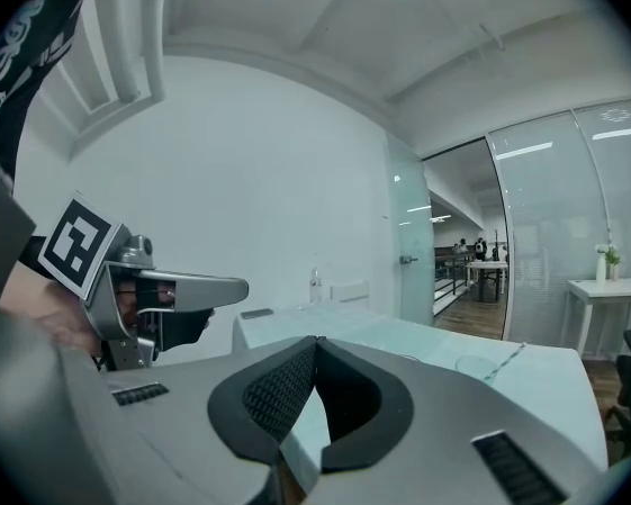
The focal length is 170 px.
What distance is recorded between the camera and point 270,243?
924 mm

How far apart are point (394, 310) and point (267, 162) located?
1570 millimetres

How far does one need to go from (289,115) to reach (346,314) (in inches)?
52.99

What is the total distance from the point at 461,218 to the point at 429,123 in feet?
7.851

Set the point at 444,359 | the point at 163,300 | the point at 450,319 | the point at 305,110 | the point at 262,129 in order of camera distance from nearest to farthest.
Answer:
the point at 163,300 → the point at 444,359 → the point at 262,129 → the point at 305,110 → the point at 450,319

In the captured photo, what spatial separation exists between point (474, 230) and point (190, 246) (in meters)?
4.648

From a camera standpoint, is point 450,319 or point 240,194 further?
point 450,319

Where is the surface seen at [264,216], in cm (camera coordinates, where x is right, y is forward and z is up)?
(-28.2, 91.2, 20.0)

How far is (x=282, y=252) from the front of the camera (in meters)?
0.958

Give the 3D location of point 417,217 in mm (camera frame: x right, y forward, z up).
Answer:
(1091, 1626, 370)

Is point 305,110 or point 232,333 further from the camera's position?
point 305,110

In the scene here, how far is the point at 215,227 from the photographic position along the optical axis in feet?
2.559

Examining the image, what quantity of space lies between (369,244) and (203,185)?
1.195 metres

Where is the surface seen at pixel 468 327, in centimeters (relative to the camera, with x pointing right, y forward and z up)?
(208.3, 173.5, -104.2)

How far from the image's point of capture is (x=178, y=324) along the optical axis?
0.148 m

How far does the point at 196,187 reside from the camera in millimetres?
731

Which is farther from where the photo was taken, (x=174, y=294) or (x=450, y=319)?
(x=450, y=319)

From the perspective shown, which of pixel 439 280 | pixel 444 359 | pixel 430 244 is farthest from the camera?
pixel 439 280

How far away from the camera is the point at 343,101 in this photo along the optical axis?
1.497 m

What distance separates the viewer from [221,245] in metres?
0.792

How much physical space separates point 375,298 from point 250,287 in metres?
0.975

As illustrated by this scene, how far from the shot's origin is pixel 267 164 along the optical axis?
0.926m

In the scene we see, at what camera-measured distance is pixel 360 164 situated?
132.4cm
